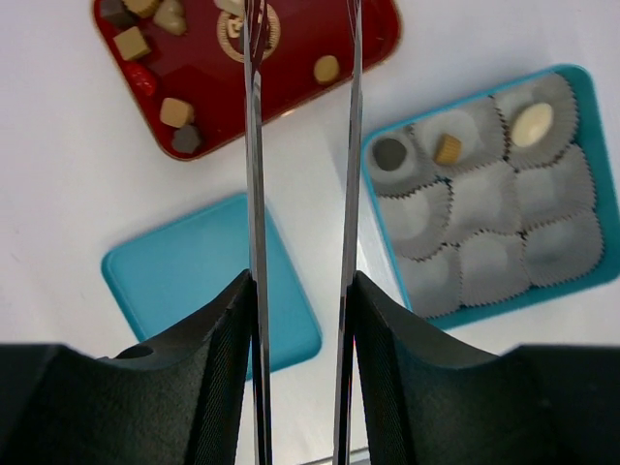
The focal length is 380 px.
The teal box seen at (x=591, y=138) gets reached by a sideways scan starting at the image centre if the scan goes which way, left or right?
right
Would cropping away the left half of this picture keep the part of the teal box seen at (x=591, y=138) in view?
yes
